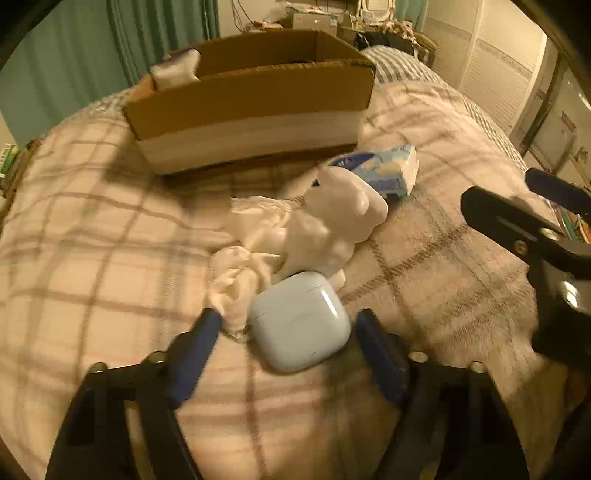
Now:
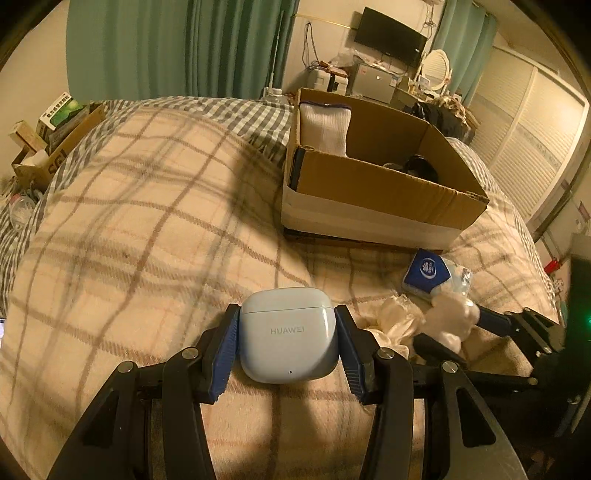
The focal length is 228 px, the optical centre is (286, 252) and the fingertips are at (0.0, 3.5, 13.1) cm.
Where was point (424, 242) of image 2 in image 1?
[317, 139]
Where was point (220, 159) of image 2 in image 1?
[107, 141]
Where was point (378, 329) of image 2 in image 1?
[237, 244]
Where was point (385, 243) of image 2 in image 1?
[267, 154]
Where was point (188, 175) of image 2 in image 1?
[78, 164]
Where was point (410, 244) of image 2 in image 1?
[300, 145]
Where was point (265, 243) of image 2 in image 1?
[132, 192]
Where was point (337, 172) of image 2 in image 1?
[165, 106]
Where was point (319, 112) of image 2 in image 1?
[166, 66]
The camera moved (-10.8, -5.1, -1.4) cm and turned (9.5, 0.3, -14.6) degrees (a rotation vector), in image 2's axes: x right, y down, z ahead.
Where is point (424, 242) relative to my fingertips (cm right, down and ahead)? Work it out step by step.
In image 1: (317, 139)
Lens distortion: too large to triangulate
Depth ≈ 21.9 cm
Right of the camera ≈ 15.4 cm
Down from the camera ≈ -1.1 cm
Offset = (right, down, depth) − fingertips = (15.4, -1.1, 21.9) − (0.0, 3.5, 13.1) = (15.4, -4.6, 8.8) cm
Between the fingers? no
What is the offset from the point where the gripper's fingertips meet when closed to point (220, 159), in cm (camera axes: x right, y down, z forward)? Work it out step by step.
In image 1: (107, 141)
Lens distortion: too large to triangulate
Depth ≈ 22.1 cm
Right of the camera ≈ -7.1 cm
Down from the camera ≈ -9.9 cm
Offset = (right, down, depth) − fingertips = (-7.1, -9.9, 22.1) − (0.0, 3.5, 13.1) = (-7.1, -13.4, 9.0) cm
Between the fingers? no
